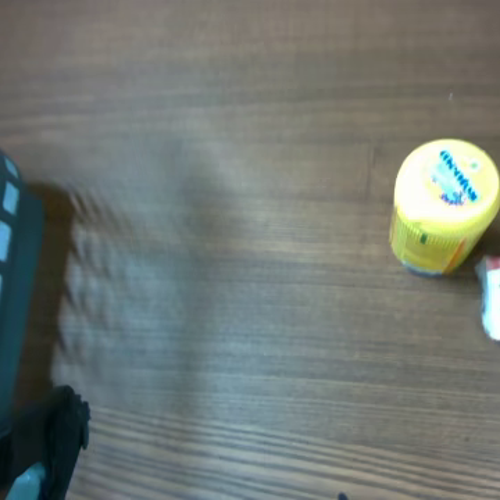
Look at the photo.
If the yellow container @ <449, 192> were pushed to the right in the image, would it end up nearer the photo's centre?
no
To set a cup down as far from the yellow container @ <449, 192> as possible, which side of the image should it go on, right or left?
left
